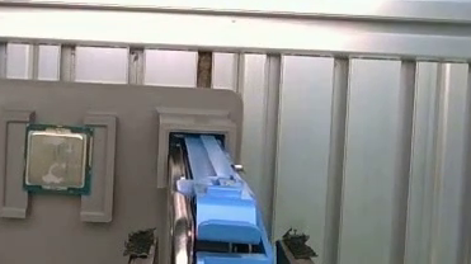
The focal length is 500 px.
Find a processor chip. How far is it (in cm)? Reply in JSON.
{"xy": [57, 160], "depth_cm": 27.2}
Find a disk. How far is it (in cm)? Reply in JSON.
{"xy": [222, 187], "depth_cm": 15.1}
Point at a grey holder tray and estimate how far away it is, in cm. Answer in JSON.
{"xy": [55, 257], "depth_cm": 28.5}
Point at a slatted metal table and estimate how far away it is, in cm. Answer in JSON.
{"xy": [371, 168], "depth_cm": 29.4}
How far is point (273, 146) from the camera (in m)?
0.294
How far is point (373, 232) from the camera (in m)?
0.295
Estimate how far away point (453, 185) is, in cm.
29.5
